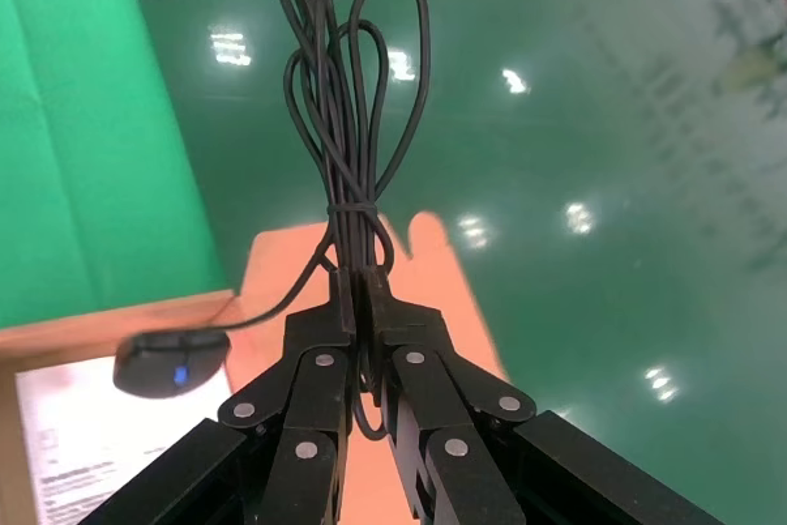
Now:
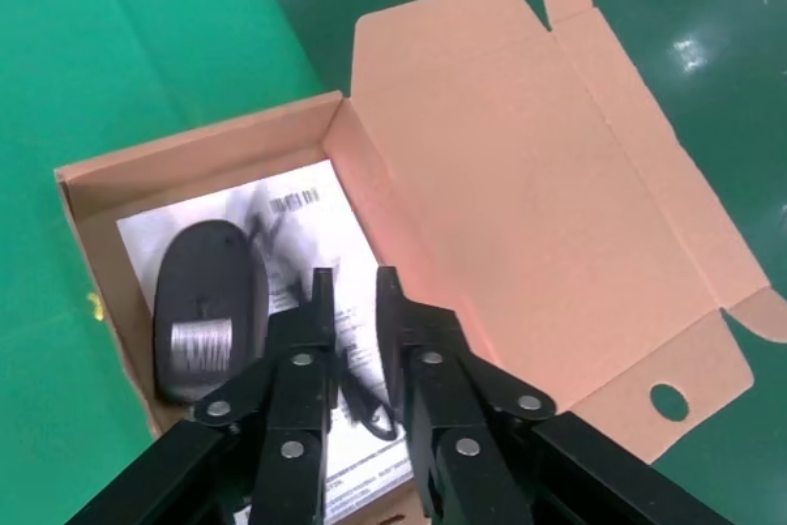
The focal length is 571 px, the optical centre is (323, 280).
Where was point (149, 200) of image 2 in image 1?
[50, 358]
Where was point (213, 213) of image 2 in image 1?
[104, 373]
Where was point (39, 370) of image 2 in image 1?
out of view
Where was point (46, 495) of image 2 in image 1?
out of view
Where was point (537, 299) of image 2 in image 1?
[364, 487]
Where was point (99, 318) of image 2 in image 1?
out of view
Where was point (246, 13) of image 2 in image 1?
[170, 200]
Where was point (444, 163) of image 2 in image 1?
hidden
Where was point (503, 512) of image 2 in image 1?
on the gripper
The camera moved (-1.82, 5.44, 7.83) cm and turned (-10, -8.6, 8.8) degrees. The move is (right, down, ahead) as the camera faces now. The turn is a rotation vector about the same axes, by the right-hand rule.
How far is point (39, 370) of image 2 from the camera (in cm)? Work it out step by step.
Same point in image 1: out of view, so can't triangulate
Estimated depth ~ 29.7 cm
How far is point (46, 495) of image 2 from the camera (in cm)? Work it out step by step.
Same point in image 1: out of view, so can't triangulate
Estimated depth ~ 27.9 cm
